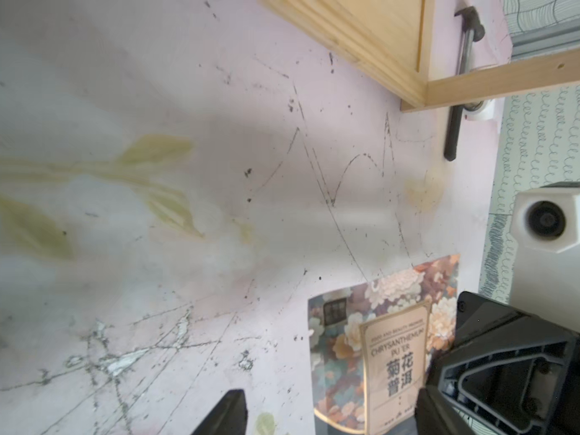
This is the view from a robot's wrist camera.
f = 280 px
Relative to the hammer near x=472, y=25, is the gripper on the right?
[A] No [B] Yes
A

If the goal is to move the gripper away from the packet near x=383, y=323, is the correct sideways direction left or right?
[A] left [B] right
A

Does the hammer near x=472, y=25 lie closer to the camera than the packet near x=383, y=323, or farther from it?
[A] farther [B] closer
A

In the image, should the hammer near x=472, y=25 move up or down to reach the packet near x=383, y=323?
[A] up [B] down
B

